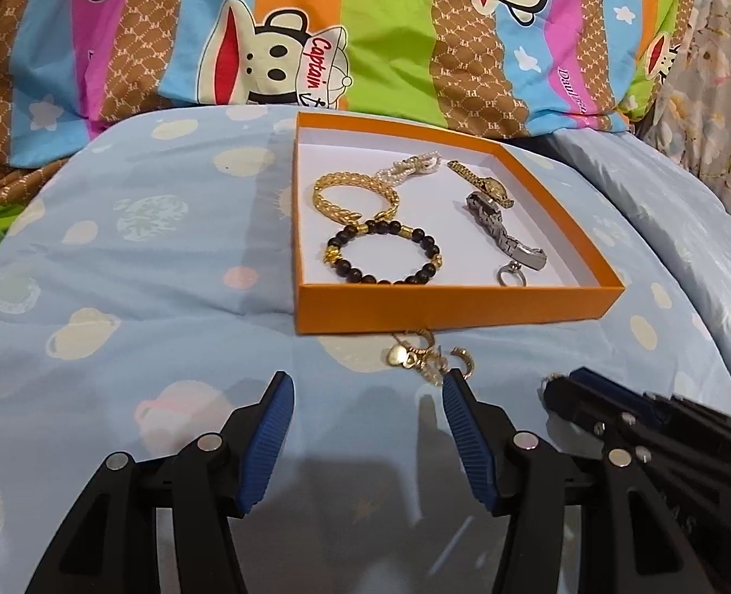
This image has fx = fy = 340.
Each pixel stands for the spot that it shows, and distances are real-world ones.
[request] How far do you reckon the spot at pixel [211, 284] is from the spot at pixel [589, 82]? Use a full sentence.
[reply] The spot at pixel [211, 284] and the spot at pixel [589, 82] sit about 0.826 meters from each other.
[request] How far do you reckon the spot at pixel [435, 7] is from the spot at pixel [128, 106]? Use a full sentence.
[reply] The spot at pixel [435, 7] and the spot at pixel [128, 106] sit about 0.486 meters from each other.
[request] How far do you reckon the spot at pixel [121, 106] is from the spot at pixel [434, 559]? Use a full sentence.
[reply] The spot at pixel [121, 106] and the spot at pixel [434, 559] sit about 0.564 meters from each other.
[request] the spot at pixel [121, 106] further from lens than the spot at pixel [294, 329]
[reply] yes
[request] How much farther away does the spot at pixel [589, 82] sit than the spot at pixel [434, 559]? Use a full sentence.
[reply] Relative to the camera, the spot at pixel [589, 82] is deeper than the spot at pixel [434, 559] by 0.415 meters.
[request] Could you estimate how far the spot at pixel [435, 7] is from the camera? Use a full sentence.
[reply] The camera is separated from the spot at pixel [435, 7] by 0.377 meters.
